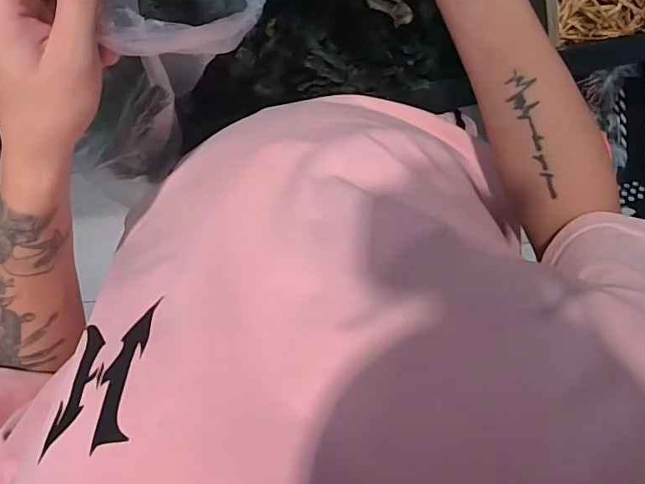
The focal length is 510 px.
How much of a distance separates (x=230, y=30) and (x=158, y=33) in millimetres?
55

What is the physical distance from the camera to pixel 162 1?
36.5 centimetres

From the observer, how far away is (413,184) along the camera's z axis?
0.332 m

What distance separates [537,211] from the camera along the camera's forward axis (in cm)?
35.9

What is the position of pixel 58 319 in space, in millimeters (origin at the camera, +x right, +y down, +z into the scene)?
(-177, 59, 316)

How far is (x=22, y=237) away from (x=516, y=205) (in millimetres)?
340

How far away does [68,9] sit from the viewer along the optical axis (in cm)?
19.2

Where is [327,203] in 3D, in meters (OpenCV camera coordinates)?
(0.003, -0.021, 0.288)

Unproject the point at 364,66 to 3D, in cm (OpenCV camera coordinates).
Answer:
(4.6, -16.6, 47.7)

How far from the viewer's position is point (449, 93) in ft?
1.617

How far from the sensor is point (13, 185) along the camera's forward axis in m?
0.232

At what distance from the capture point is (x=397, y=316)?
21.8cm

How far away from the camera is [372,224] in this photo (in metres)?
0.276

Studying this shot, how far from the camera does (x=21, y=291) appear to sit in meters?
0.280
